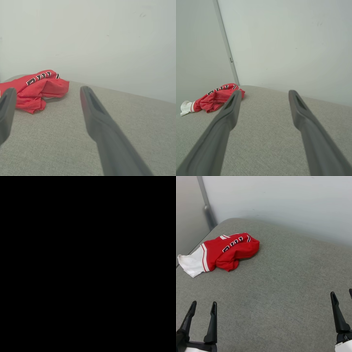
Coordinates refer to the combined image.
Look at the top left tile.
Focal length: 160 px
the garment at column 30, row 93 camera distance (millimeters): 346
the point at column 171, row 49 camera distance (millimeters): 682
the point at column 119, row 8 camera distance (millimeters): 641
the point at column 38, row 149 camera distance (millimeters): 275
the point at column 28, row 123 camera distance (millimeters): 323
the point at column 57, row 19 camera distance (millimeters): 677
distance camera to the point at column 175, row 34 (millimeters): 660
